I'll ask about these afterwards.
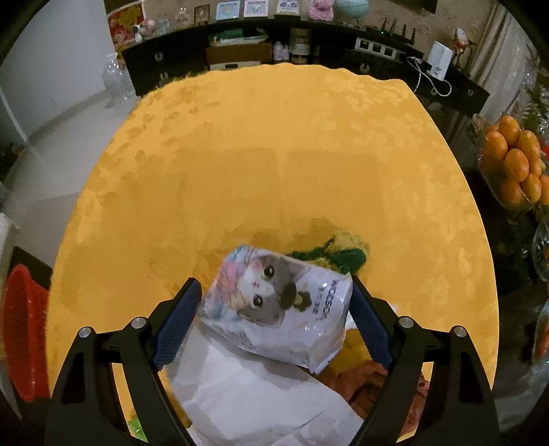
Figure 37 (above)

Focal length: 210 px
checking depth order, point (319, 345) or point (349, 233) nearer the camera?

point (319, 345)

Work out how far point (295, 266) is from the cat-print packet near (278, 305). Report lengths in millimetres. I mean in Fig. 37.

approximately 21 millimetres

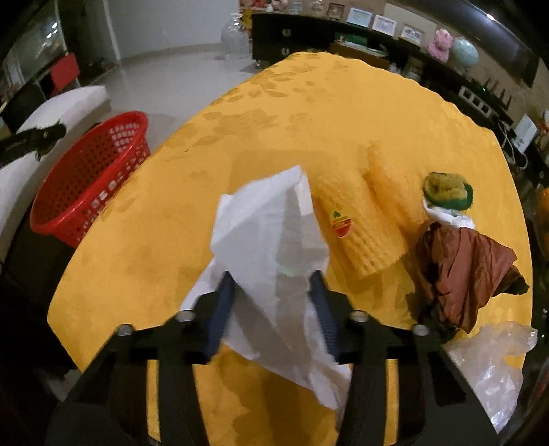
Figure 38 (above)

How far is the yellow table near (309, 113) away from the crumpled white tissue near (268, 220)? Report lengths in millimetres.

approximately 169 millimetres

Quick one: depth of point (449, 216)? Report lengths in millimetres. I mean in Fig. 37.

approximately 172 millimetres

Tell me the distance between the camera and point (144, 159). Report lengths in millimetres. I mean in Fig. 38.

approximately 182 millimetres

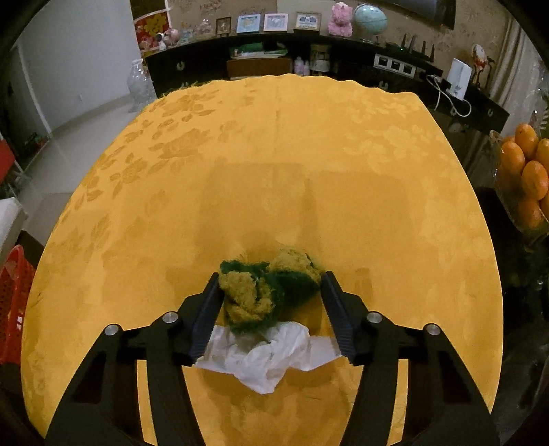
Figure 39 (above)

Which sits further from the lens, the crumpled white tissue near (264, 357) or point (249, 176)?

point (249, 176)

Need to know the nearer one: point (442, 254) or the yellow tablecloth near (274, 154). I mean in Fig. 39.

point (442, 254)

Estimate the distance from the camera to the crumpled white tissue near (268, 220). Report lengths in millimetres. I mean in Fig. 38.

approximately 111 millimetres

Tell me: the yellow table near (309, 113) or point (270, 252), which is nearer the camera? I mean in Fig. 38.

point (270, 252)

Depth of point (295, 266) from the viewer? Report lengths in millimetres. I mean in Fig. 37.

approximately 101 millimetres

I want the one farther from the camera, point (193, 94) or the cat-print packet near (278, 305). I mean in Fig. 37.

point (193, 94)

